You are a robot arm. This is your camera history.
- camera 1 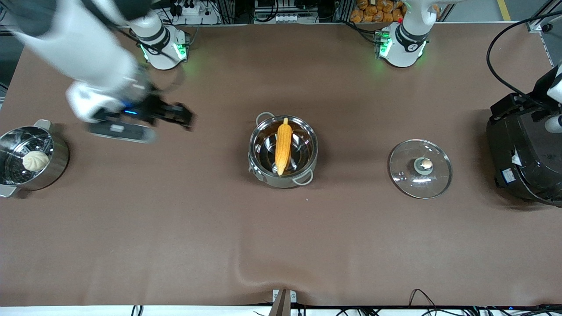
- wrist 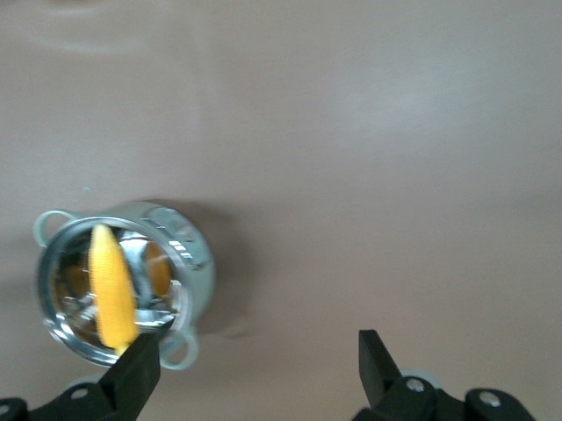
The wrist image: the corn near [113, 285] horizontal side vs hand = left
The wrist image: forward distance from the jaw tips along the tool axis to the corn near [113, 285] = 30.5 cm
